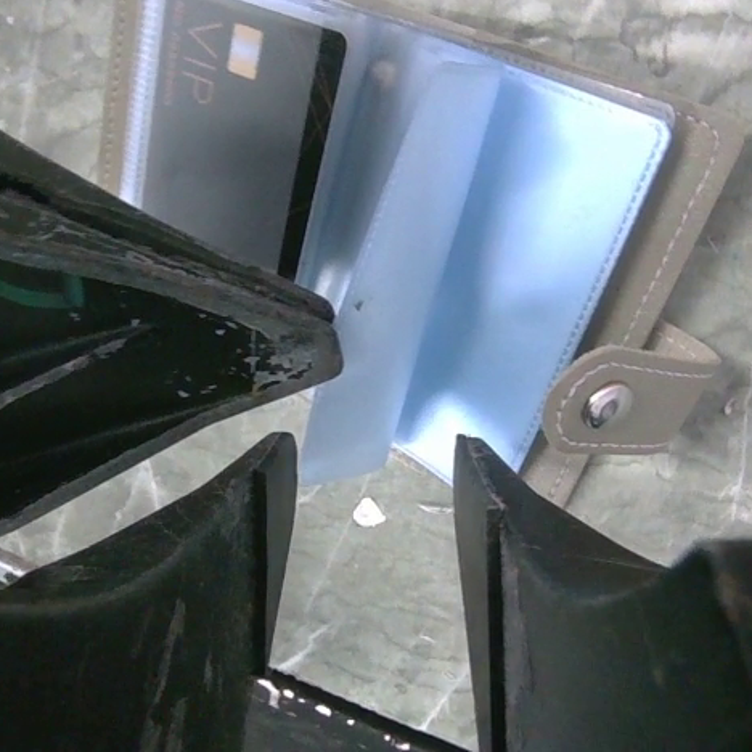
How much lateral travel brings the tool tip in line with the black VIP credit card? (in cm) Return JSON. Use signs: + is left.
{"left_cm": 3.0}
Moving forward 3cm along where it's aimed, does the hand stay short of the black VIP credit card? Return JSON.
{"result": true}
